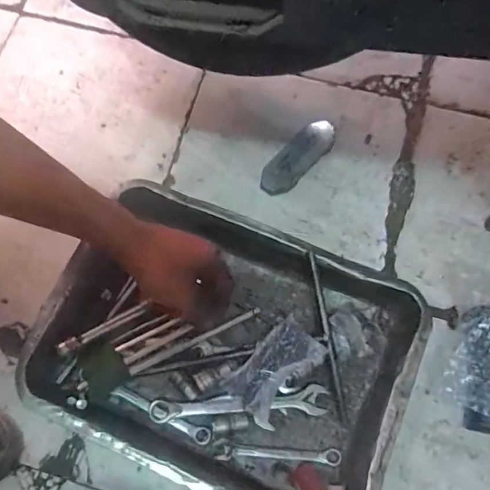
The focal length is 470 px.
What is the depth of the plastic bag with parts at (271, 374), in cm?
50.8
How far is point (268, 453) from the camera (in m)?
0.51
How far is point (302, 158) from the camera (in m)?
0.62
